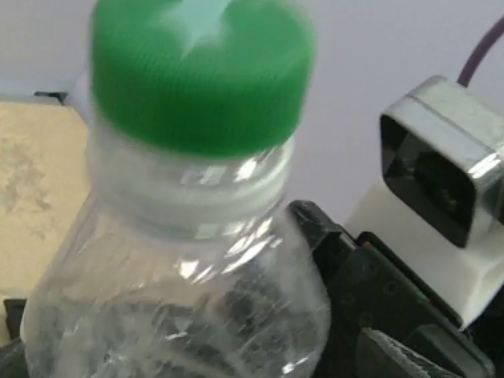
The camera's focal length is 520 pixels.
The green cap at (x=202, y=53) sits ten centimetres from the gripper's fingertips.
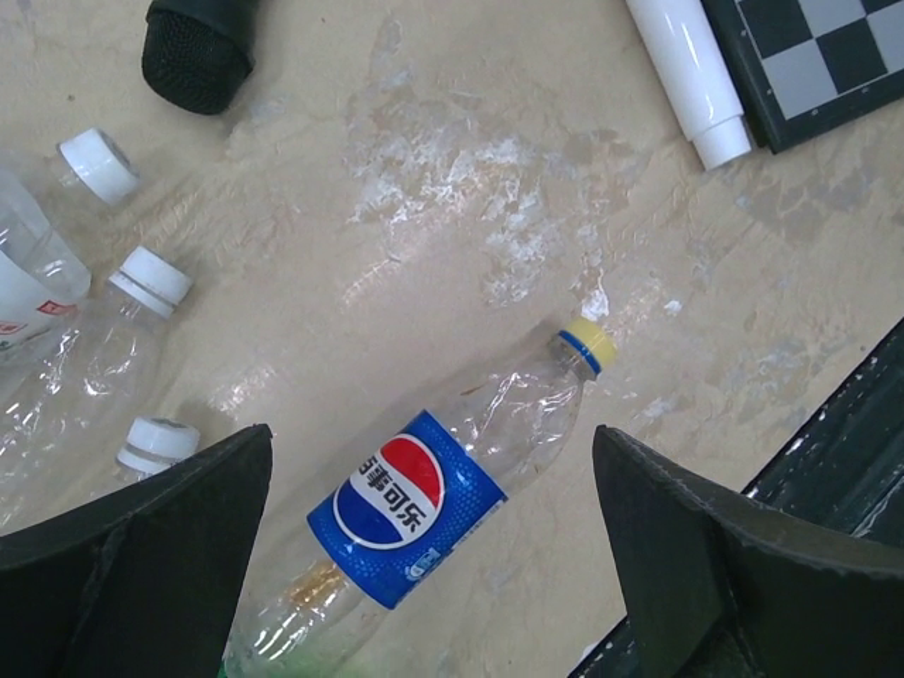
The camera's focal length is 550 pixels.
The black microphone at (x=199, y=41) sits twenty-three centimetres from the gripper's fingertips.
